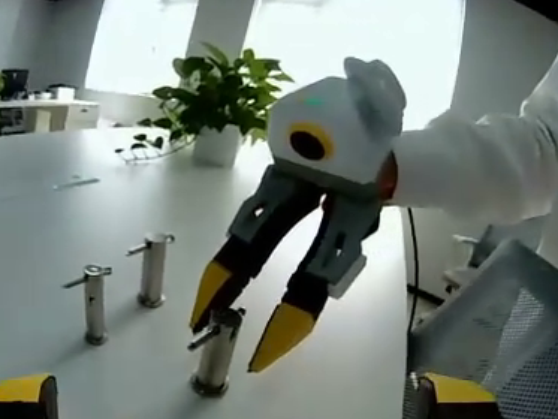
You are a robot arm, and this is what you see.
Question: distance camera pixel (121,139)
I need it in feet. Tell me briefly.
Answer: Around 3.3 ft.

Question: In terms of distance from the camera, does pixel (97,74) exceed pixel (434,277)?
Answer: yes

Question: Can you see whether pixel (231,23) or pixel (184,418) is farther from the camera? Tell me briefly.
Answer: Looks like pixel (231,23).

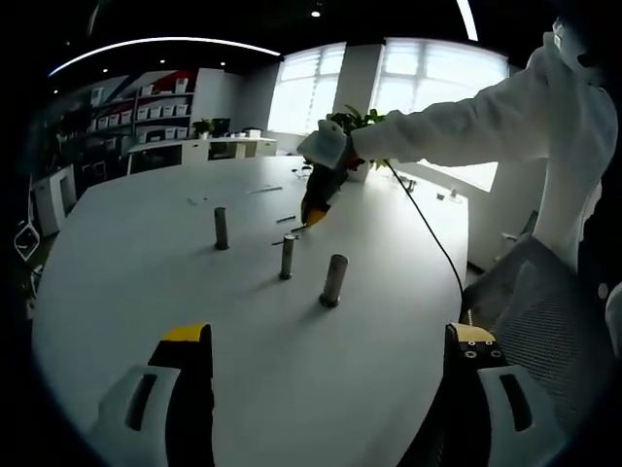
Question: distance camera pixel (245,111)
I need it in feet. Tell me briefly.
Answer: Around 14.4 ft.

Question: In terms of distance from the camera, does pixel (259,315) exceed pixel (269,150)?
Answer: no

Question: Can you see whether pixel (299,161) or pixel (279,296) is farther from the camera? Tell me briefly.
Answer: Looks like pixel (299,161).

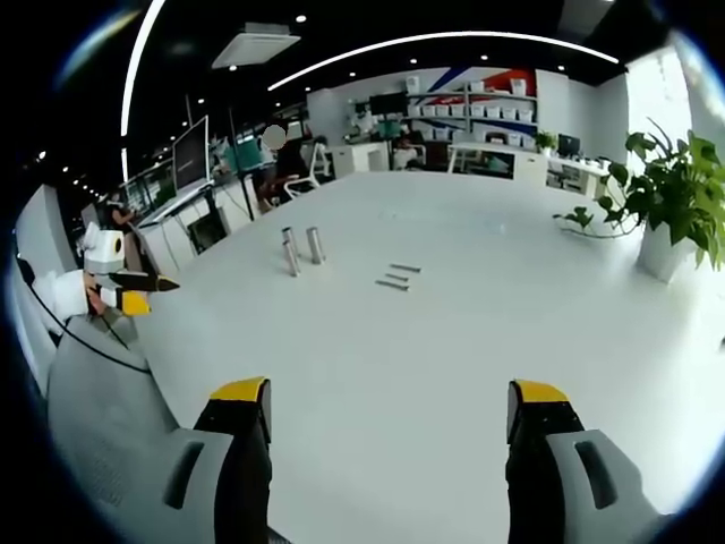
Question: distance camera pixel (528,100)
I need it in feet. Tell me briefly.
Answer: Around 10.7 ft.

Question: In terms of distance from the camera, does pixel (534,243) exceed pixel (442,130)?
Answer: no

Question: Can you see whether pixel (305,425) or pixel (569,183) is farther from the camera? Tell me briefly.
Answer: Looks like pixel (569,183).

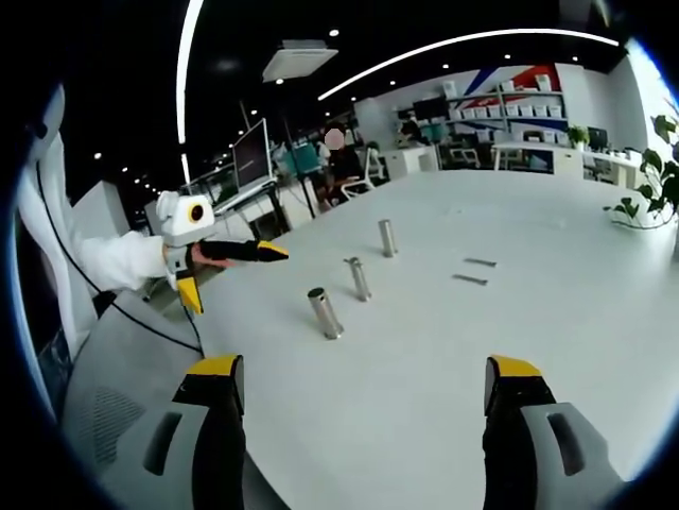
Question: distance camera pixel (536,206)
I need it in feet. Tell me briefly.
Answer: Around 1.4 ft.

Question: In terms of distance from the camera, does pixel (302,153) exceed pixel (446,155)?
Answer: no

Question: Can you see whether pixel (498,393) or pixel (422,341) is farther from the camera? Tell me briefly.
Answer: Looks like pixel (422,341).

